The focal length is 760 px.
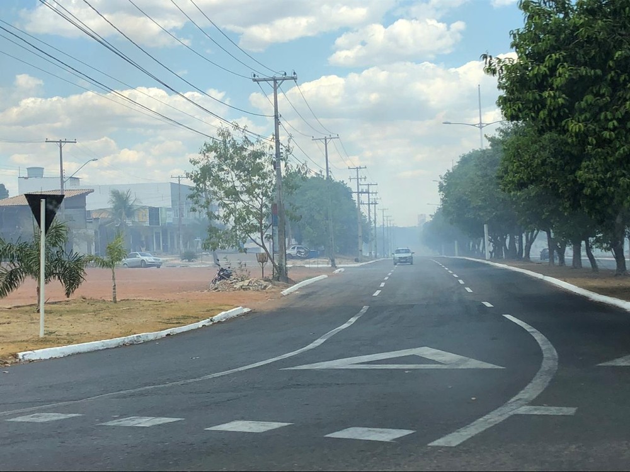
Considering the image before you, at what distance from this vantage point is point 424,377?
10.0 m

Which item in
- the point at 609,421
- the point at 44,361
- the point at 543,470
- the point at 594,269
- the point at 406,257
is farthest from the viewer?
the point at 406,257

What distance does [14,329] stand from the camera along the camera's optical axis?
17500 mm

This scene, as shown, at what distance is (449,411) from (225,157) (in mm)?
31463

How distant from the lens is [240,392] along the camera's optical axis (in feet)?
30.7

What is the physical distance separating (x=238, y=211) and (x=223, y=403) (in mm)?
29682

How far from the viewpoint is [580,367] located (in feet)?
34.2

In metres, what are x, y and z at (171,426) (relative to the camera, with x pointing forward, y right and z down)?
(7.39, -1.40, 1.85)

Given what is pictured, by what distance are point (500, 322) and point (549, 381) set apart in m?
7.71

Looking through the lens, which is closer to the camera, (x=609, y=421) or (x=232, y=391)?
(x=609, y=421)

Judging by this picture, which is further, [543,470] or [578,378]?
[578,378]

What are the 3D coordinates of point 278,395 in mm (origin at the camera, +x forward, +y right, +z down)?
(9016, -430, 1894)

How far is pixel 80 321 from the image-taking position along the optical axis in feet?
63.6

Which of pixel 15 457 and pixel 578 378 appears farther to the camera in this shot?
pixel 578 378

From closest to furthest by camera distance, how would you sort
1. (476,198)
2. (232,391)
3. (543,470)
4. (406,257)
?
(543,470)
(232,391)
(476,198)
(406,257)

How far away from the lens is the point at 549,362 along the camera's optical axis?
427 inches

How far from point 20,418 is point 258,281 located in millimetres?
26507

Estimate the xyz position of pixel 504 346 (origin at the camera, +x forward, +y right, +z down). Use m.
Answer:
(12.87, 3.20, 1.87)

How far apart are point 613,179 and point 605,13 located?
414cm

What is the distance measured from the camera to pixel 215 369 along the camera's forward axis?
1145cm

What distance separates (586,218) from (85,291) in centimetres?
2240

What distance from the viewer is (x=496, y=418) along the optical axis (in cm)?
730

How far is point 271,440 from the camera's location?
6.65 m
